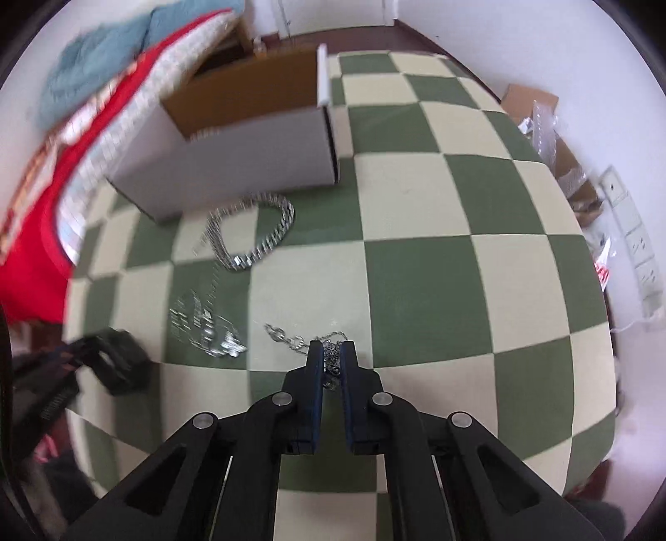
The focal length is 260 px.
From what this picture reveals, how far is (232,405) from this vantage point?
0.138 meters

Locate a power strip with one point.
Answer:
[637, 246]

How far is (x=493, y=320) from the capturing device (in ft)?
0.439

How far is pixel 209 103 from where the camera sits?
19.1 cm

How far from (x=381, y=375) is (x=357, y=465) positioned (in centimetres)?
5.6

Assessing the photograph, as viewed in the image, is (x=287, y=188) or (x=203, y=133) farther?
(x=203, y=133)

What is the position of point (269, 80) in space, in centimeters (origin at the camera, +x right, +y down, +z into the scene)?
(-5.9, -19.0, 18.1)

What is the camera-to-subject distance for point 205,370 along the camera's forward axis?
147mm

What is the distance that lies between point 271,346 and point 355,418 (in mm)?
88

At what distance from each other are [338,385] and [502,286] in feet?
0.394

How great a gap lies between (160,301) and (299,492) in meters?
0.168

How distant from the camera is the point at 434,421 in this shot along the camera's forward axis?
0.068m

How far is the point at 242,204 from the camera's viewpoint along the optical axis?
18.4cm

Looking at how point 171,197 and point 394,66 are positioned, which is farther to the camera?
point 394,66

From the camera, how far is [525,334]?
12.7cm

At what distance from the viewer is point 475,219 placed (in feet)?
0.512

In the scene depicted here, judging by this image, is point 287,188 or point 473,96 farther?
point 473,96

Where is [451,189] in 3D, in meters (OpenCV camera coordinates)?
(0.088, -0.068, 0.166)

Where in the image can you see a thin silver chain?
[292, 341]
